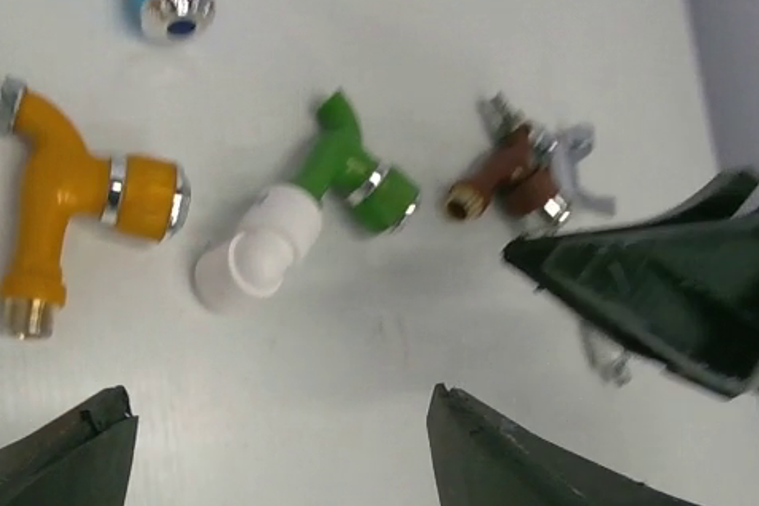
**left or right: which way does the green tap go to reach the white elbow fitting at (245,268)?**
left

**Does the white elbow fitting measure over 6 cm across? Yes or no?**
no

